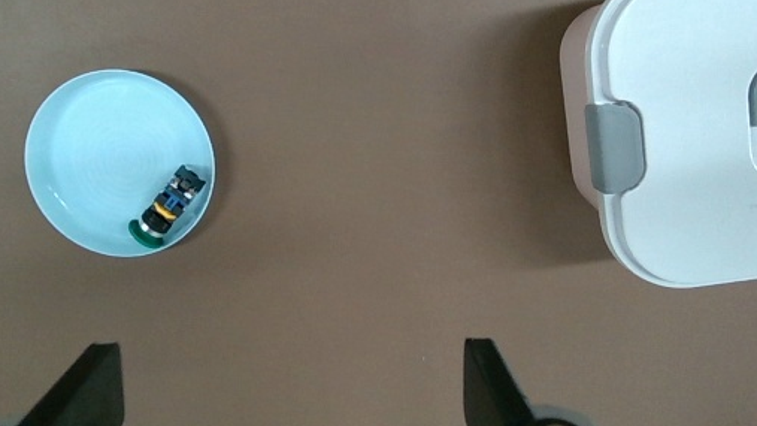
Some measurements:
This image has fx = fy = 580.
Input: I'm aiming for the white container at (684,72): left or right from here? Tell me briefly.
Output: Relative to my fingers, the white container at (684,72) is on my right.
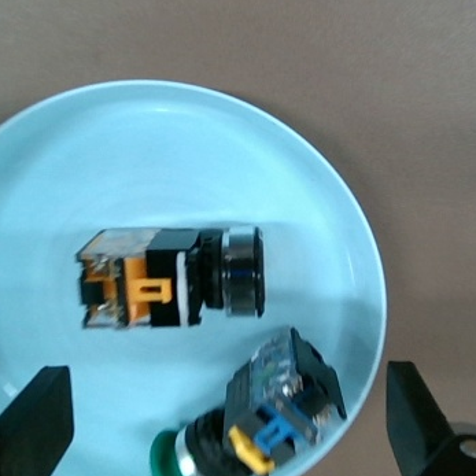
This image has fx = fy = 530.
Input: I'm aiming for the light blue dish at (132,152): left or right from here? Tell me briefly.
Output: Relative to my fingers, the light blue dish at (132,152) is on my left.
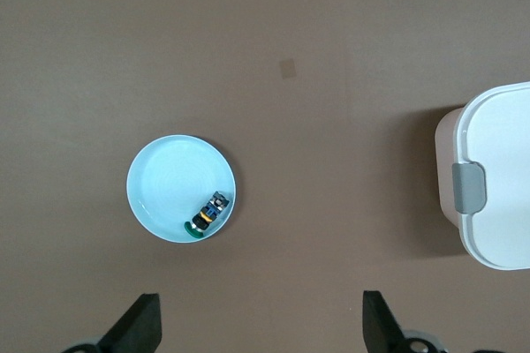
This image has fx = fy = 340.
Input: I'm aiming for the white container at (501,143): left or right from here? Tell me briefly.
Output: Relative to my fingers, the white container at (501,143) is on my right.
